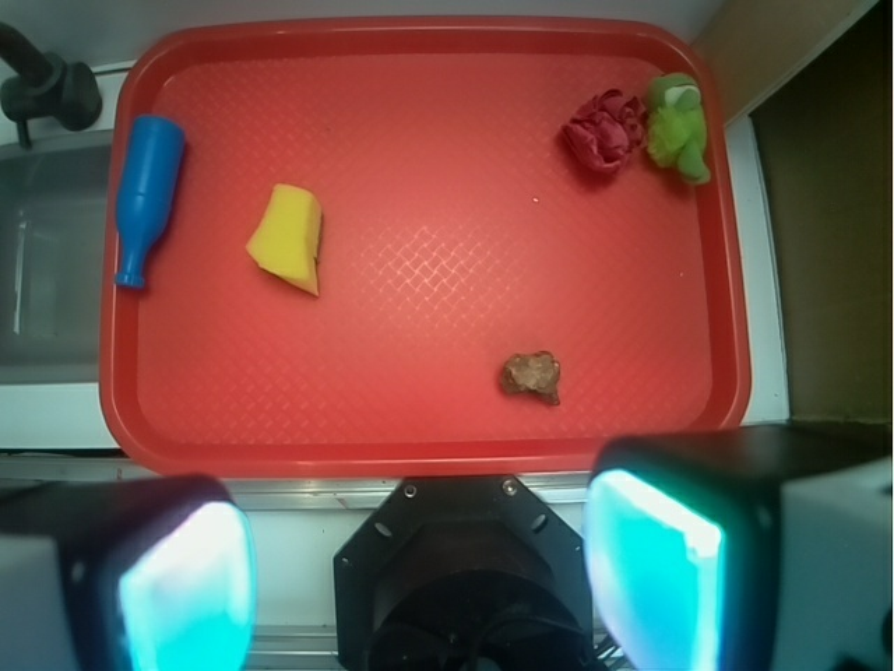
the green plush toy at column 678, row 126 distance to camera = 27.6 cm
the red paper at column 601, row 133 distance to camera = 27.5 cm
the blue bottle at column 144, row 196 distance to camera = 27.2 cm
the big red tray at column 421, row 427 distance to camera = 28.8 cm
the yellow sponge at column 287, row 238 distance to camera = 26.8 cm
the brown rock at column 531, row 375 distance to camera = 27.3 cm
